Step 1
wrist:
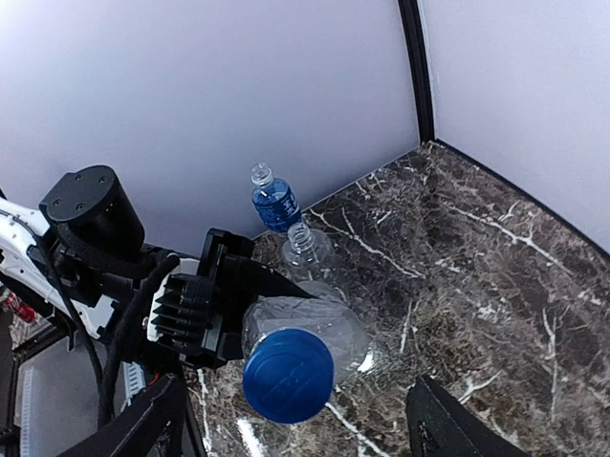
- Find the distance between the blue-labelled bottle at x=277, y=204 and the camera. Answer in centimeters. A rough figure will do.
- Roughly 49 centimetres from the viewpoint.
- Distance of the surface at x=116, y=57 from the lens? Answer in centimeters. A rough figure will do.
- Depth: 42 centimetres.
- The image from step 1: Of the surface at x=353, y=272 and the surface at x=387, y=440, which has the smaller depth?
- Going with the surface at x=387, y=440.
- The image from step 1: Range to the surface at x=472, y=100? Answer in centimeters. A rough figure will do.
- Estimated at 58 centimetres.
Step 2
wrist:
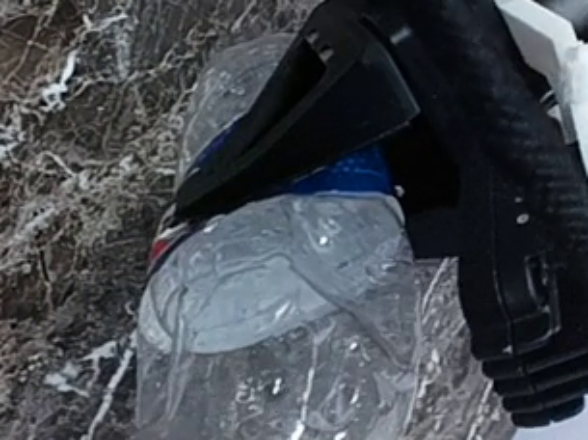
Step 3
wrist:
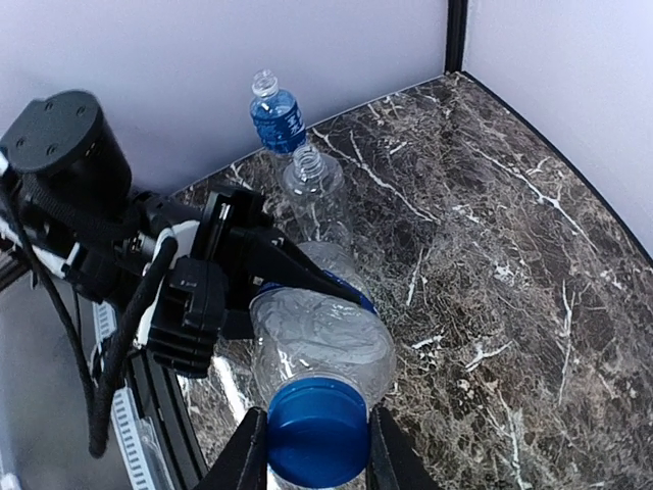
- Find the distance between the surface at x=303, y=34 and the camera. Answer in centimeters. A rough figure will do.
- Its depth is about 51 centimetres.
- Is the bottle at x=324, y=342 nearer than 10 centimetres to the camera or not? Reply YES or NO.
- NO.
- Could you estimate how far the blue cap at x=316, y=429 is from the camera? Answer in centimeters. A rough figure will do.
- Approximately 9 centimetres.
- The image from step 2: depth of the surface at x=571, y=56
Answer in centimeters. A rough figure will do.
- 12 centimetres from the camera.
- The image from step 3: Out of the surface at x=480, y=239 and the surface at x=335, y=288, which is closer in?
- The surface at x=335, y=288 is closer to the camera.
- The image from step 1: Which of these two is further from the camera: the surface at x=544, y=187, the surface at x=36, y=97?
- The surface at x=544, y=187 is further away.
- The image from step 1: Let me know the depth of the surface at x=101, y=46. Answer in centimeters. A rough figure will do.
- 39 centimetres, roughly.
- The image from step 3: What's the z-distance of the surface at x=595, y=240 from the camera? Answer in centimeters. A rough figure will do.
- Estimated at 41 centimetres.
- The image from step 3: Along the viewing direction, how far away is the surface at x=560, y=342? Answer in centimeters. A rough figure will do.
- 36 centimetres, roughly.
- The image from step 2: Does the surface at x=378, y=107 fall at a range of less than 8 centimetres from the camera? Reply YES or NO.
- NO.
